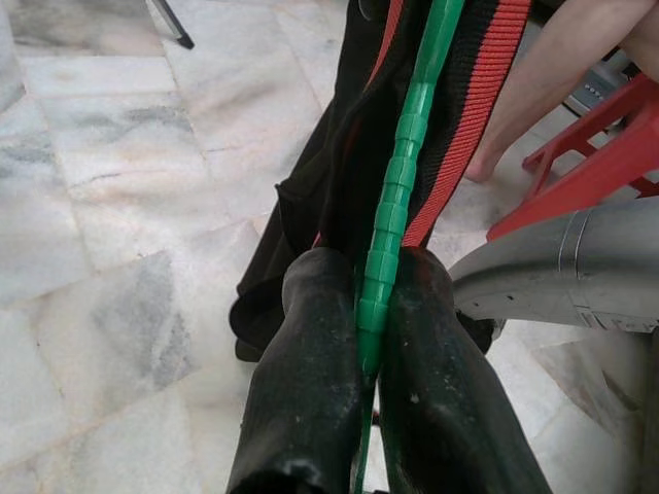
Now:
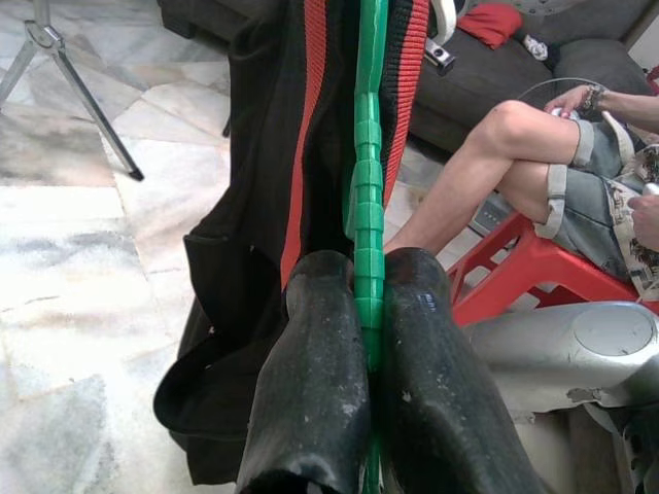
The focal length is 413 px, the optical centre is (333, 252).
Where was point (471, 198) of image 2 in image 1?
[584, 57]
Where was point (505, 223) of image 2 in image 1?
[614, 97]
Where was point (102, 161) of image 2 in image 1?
[149, 26]
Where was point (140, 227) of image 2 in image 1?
[194, 102]
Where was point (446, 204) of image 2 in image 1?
[547, 68]
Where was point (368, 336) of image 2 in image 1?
on the gripper
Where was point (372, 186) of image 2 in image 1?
moved
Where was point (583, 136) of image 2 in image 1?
out of view
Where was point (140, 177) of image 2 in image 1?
[190, 44]
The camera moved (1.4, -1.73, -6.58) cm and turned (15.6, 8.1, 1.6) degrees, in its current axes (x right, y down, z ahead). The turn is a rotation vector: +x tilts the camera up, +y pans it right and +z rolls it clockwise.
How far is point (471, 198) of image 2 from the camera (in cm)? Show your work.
In image 1: (584, 57)
Lens distortion: small
Without the rotation = (584, 57) rotated by (-15.6, -8.1, -1.6) degrees = (490, 185)
Disparity in x = 490 - 471 = 19 px
Pixels from centre = 490 - 333 = 157 px
Depth = (focal length * move right - pixels from centre * move ahead) / disparity = (413 * 1.4 - 157 * (-6.58)) / 19 = (578.2 - (-1033.06)) / 19 = 1611.26 / 19 = 84.8 cm
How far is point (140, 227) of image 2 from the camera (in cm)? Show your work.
In image 1: (194, 102)
Lens distortion: small
Without the rotation = (194, 102) rotated by (-15.6, -8.1, -1.6) degrees = (133, 220)
Disparity in x = 133 - 140 = -7 px, too small to triangulate
Estimated depth ~ 102.6 cm
